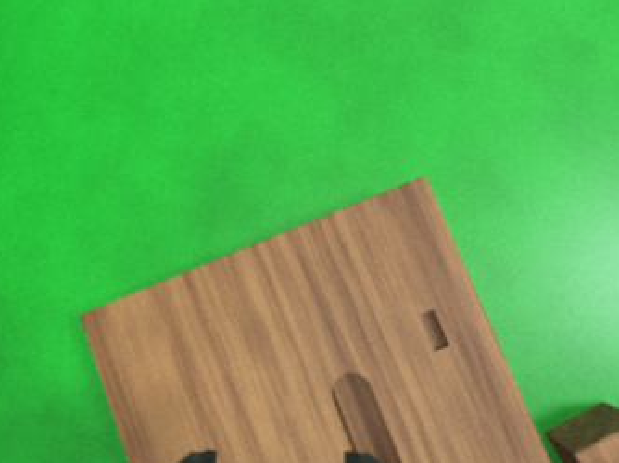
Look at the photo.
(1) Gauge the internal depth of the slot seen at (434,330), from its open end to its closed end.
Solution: Approximately 0.8 cm.
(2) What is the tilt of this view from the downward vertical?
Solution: Approximately 7°.
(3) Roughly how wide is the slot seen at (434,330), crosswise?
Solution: Approximately 0.6 cm.
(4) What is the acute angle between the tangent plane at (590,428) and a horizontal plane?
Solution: Approximately 90°.
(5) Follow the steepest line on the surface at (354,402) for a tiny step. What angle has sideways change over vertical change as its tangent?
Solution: Approximately 90°.
